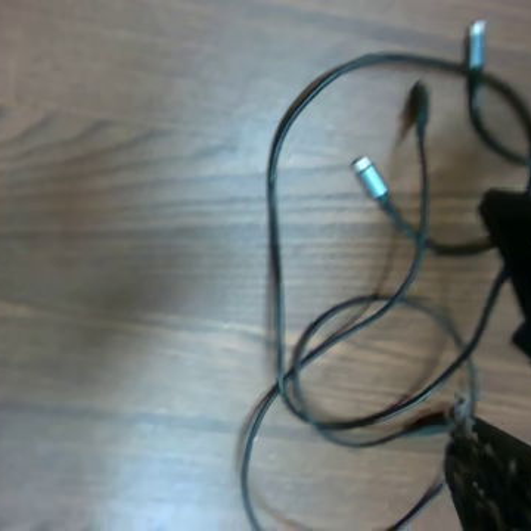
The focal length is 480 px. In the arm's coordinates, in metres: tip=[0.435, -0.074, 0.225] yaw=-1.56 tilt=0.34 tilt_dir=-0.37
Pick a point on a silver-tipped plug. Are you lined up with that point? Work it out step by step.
Silver-tipped plug: pixel (363, 168)
Going straight down, the gripper lands at: (173, 267)
Error right in the image ≈ 0.129 m
Error up in the image ≈ 0.068 m
Image right, in the arm's axes = (cos(yaw), sin(yaw)) = (cos(-1.56), sin(-1.56)) = (0.011, -1.000)
Image up, in the arm's axes = (-sin(yaw), cos(yaw)) = (1.000, 0.011)
Move = error right × image right + error up × image up = 0.129 × (0.011, -1.000) + 0.068 × (1.000, 0.011) = (0.069, -0.128) m
Goal = tip + move = (0.435, -0.074) + (0.069, -0.128) = (0.504, -0.202) m
Length of the move = √(0.069² + (-0.128)²) = 0.145 m
Lined up (within 0.02 m)? 0.145 ≥ 0.02, so no
